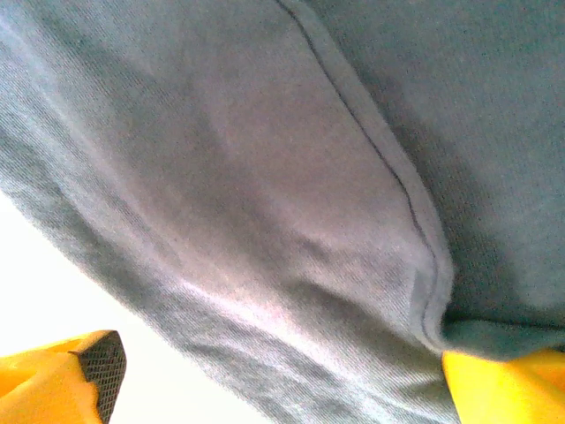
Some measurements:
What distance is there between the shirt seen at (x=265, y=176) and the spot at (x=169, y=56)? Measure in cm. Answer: 3.5
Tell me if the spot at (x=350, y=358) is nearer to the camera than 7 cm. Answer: no
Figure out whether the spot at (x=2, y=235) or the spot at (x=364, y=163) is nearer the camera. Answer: spot at (x=364, y=163)
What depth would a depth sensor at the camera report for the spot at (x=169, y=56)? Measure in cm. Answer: 7.8
